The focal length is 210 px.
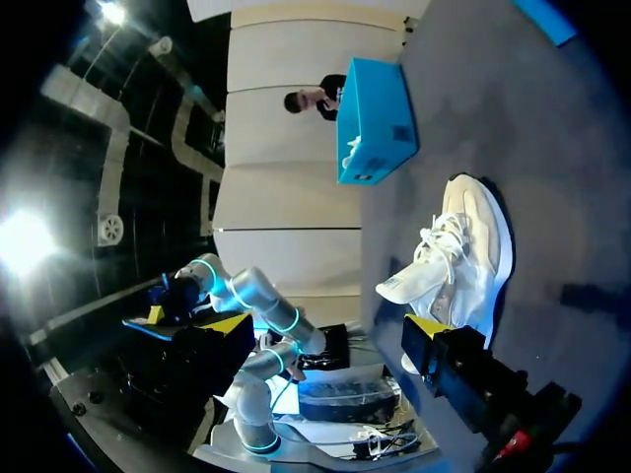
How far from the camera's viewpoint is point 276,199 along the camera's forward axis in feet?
5.730

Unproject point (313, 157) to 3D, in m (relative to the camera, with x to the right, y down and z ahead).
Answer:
(-0.151, -0.817, 1.863)

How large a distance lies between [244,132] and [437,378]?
7.073 feet

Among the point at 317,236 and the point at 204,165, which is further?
the point at 204,165

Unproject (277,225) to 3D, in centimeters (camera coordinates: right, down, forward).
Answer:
(-42.9, -14.6, 169.5)

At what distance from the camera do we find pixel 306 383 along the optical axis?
6.720 feet

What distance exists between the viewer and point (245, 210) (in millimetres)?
1700

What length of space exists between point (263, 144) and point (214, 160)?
175.13 inches

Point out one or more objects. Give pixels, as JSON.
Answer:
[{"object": "white lace-up shoe", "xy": [458, 256]}]

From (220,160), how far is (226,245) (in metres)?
4.672

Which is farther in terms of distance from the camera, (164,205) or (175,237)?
(175,237)

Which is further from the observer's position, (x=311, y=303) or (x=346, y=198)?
(x=311, y=303)

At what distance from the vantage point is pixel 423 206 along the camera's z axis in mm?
425

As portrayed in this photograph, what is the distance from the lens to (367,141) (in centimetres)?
40.9

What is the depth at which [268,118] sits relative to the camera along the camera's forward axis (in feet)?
5.417

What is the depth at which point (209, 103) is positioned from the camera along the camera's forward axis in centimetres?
409.1

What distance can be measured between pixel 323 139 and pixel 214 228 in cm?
129.0

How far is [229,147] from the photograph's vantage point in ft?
5.699
